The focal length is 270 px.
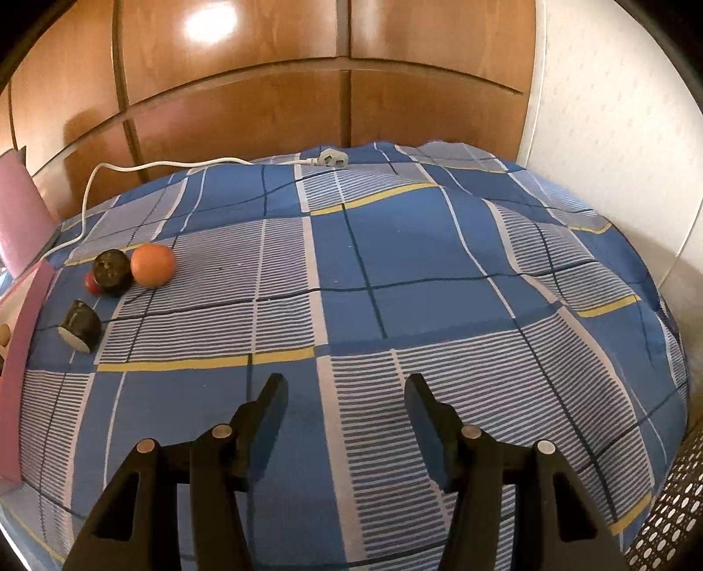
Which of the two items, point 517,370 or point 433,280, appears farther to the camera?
point 433,280

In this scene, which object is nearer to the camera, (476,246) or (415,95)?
(476,246)

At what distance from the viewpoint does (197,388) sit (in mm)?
130

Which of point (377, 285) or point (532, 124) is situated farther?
point (532, 124)

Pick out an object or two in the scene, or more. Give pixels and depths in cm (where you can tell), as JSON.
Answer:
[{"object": "dark round fruit", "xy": [112, 272]}, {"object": "smooth orange ball-shaped fruit", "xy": [153, 265], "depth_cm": 16.9}, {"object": "small red fruit", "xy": [92, 283]}, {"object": "blue plaid cloth", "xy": [396, 272], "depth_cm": 19.3}]

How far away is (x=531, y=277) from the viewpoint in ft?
0.62

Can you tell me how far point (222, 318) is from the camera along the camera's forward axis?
0.542ft

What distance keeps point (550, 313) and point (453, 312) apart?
0.08 m

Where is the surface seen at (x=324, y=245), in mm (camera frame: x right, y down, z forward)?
(-17, -49, 214)

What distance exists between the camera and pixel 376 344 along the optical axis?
0.15 m

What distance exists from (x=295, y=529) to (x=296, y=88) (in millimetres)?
506

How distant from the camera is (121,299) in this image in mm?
178

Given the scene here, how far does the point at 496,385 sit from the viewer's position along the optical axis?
13.1cm

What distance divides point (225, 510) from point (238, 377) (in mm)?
98

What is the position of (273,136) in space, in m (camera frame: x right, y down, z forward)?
(-0.120, -0.286, 0.378)

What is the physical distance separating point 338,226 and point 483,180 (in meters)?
0.26

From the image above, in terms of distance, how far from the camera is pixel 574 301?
17.4 centimetres

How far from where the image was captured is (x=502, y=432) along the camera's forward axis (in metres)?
0.11
